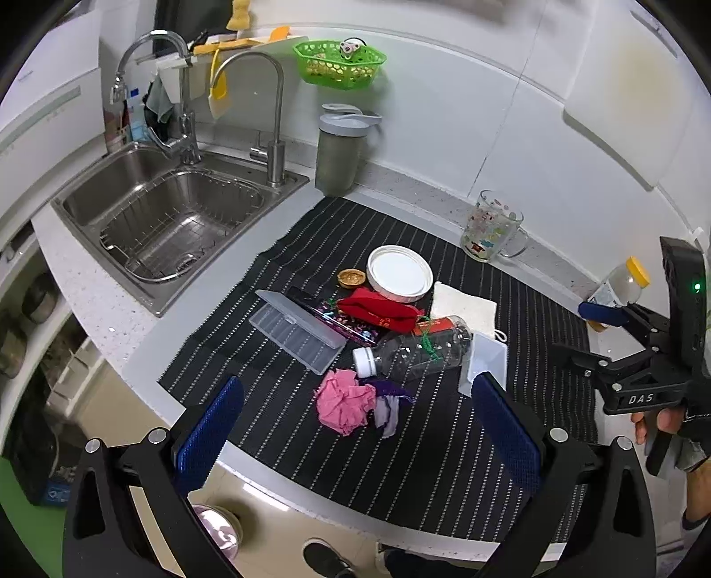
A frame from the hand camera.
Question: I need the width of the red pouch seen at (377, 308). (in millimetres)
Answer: 33 mm

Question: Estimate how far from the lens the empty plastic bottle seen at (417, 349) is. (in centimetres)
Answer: 26.7 cm

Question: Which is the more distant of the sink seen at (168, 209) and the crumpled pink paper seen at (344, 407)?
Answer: the sink

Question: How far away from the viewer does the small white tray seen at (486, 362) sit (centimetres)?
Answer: 33.5 cm

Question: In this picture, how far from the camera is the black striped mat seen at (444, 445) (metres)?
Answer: 0.264 m

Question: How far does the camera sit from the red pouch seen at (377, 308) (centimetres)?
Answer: 28.5 cm

